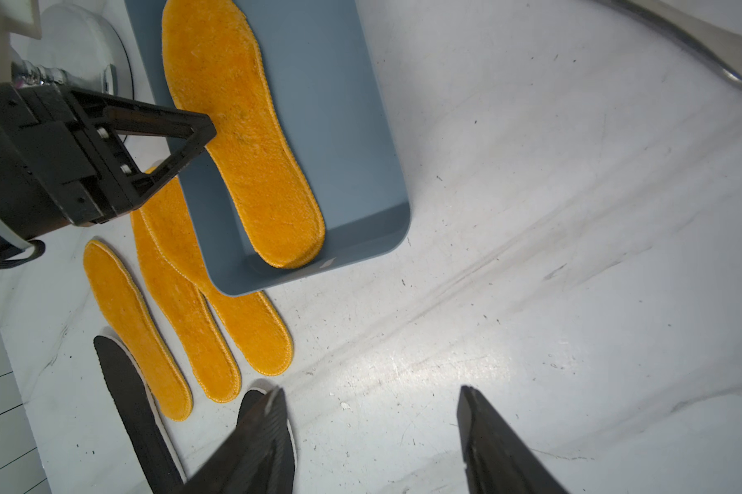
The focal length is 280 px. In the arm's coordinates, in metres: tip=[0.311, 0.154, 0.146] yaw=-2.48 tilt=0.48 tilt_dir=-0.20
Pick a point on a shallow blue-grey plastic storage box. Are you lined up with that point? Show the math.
Shallow blue-grey plastic storage box: at (311, 38)
Going straight down, the gripper lands at: (428, 297)
Offset right in the image ≈ -0.097 m
Offset up in the image ≈ 0.192 m
Image right, in the arm's axes = (cos(yaw), sin(yaw)) = (cos(-2.48), sin(-2.48)) = (-0.789, -0.614)
Image up, in the arm's axes = (-sin(yaw), cos(yaw)) = (0.614, -0.789)
Move = offset right × image right + offset up × image up = -0.097 × (-0.789, -0.614) + 0.192 × (0.614, -0.789) = (0.194, -0.092) m
Target = tip + move = (0.311, 0.154) + (0.194, -0.092) = (0.505, 0.062) m
Distance to move = √(0.194² + (-0.092)²) = 0.215 m
Lined up (within 0.02 m)? 0.215 ≥ 0.02, so no
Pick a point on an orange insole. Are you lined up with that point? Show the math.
Orange insole: at (217, 85)
Going straight down, the gripper lands at: (428, 297)
Offset right in the image ≈ -0.167 m
Offset up in the image ≈ 0.157 m
Image right, in the arm's axes = (cos(yaw), sin(yaw)) = (cos(-2.48), sin(-2.48)) = (-0.789, -0.614)
Image up, in the arm's axes = (-sin(yaw), cos(yaw)) = (0.614, -0.789)
Move = offset right × image right + offset up × image up = -0.167 × (-0.789, -0.614) + 0.157 × (0.614, -0.789) = (0.228, -0.021) m
Target = tip + move = (0.311, 0.154) + (0.228, -0.021) = (0.539, 0.133) m
Distance to move = √(0.228² + (-0.021)²) = 0.229 m
Lined up (within 0.02 m)? 0.229 ≥ 0.02, so no
